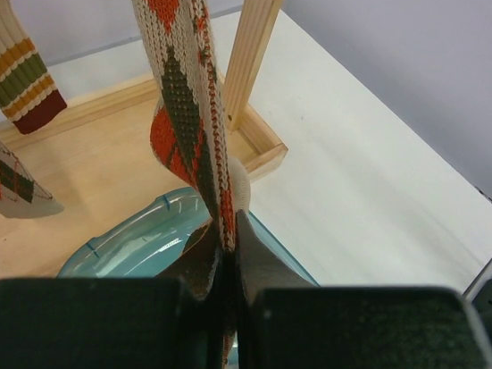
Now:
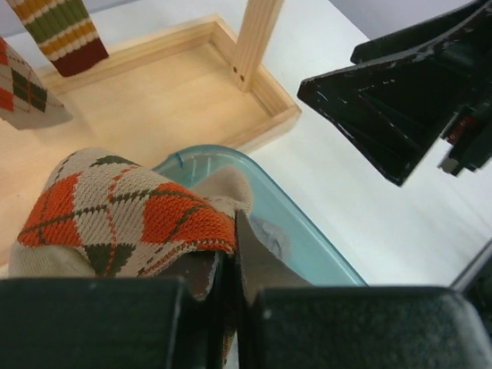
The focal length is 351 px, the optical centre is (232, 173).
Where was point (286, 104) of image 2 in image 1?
[272, 142]
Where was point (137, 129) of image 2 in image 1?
[125, 170]
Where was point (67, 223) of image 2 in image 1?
hidden
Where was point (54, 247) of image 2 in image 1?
hidden
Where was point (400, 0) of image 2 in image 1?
[381, 40]
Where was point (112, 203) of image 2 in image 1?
hidden
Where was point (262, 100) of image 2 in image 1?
[250, 138]
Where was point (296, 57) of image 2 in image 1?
[282, 95]
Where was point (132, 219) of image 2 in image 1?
hidden
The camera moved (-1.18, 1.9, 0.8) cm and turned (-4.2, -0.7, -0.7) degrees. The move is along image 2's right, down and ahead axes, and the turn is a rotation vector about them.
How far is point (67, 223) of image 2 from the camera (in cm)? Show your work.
Same point in image 1: hidden, so can't triangulate
Estimated depth ≈ 11.7 cm
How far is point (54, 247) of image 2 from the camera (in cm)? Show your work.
Same point in image 1: hidden, so can't triangulate
Estimated depth ≈ 11.8 cm
